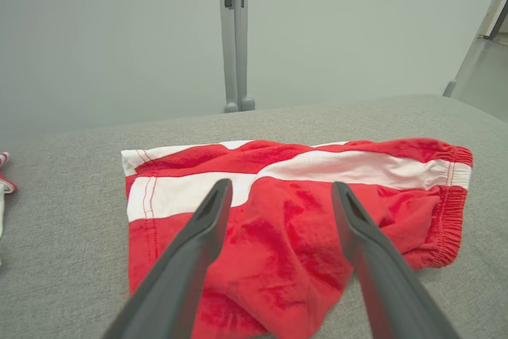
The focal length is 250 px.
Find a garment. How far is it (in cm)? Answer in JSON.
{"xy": [280, 272], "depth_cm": 14.7}
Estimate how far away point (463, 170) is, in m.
0.21
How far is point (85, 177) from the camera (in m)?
0.24
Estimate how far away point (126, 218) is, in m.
0.21
